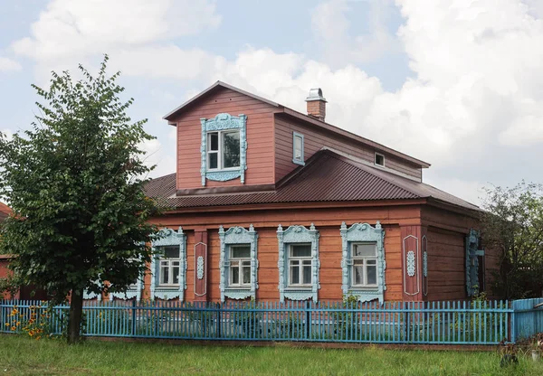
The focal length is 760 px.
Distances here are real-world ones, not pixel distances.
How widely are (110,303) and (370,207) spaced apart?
8105mm

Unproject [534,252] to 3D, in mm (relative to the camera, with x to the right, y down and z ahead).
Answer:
(8879, 2185, 25531)

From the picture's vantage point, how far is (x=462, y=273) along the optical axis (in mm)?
25109

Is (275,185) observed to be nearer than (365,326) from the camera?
No

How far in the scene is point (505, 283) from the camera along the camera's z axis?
1016 inches

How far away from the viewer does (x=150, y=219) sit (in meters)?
24.7

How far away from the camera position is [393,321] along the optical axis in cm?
1883

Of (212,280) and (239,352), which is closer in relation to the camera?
(239,352)

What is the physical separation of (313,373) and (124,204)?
7.07 metres

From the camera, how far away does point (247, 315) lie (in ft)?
66.7

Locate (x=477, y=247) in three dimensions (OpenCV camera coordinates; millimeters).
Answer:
(7247, 2087, 26609)

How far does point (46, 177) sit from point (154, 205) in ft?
9.24

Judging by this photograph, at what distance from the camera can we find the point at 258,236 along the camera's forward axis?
76.5ft

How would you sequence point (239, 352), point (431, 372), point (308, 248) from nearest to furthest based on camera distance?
point (431, 372) → point (239, 352) → point (308, 248)

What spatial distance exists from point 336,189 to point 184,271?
567cm

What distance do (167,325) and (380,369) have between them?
8.33 metres

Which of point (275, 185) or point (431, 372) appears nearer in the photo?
point (431, 372)

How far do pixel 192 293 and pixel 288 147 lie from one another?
18.7ft

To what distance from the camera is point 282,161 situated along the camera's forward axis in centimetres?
2467

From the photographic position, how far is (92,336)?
22266 millimetres

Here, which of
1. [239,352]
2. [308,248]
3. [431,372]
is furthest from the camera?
[308,248]

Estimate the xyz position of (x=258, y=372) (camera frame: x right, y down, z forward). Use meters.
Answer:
(-0.26, 3.61, 14.73)

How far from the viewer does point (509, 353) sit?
14359 mm
